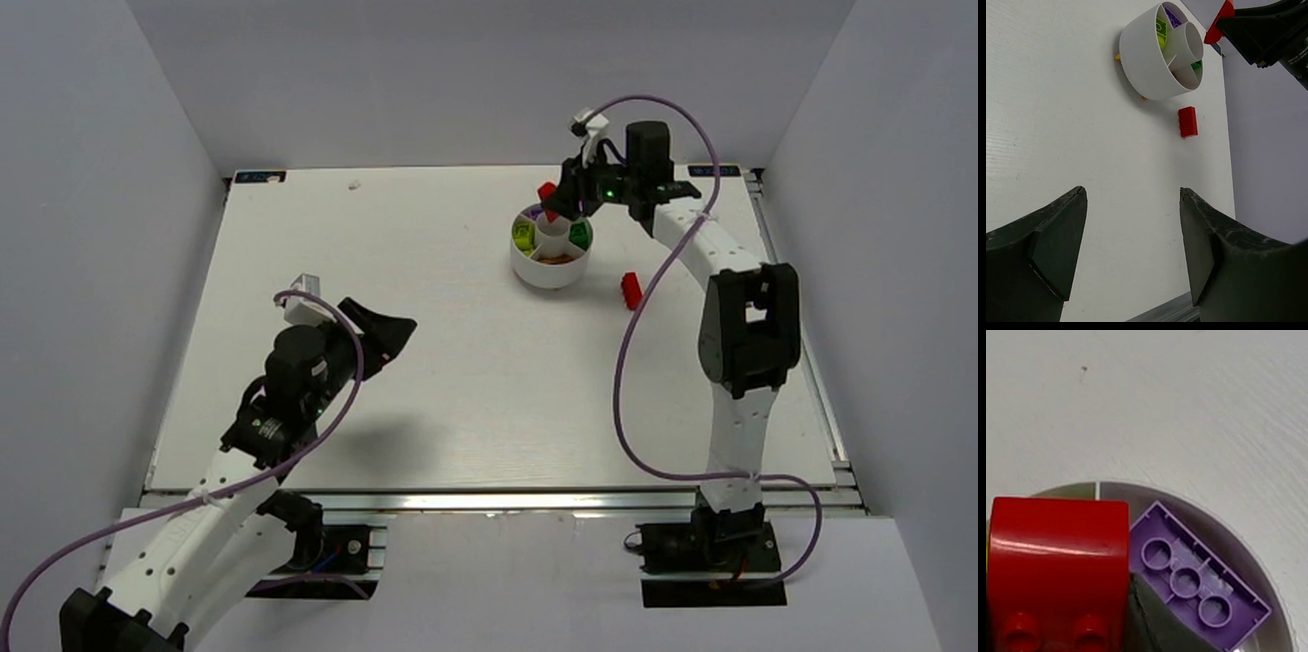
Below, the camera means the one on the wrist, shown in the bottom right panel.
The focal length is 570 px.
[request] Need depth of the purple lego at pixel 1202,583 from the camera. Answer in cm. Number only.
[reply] 22.5
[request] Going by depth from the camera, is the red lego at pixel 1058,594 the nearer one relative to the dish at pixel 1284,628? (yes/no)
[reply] Yes.
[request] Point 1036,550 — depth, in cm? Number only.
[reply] 12.7
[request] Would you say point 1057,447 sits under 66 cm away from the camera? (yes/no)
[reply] Yes.
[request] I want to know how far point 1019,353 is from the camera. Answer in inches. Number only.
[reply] 14.4
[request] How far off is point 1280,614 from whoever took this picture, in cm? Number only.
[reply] 21.2
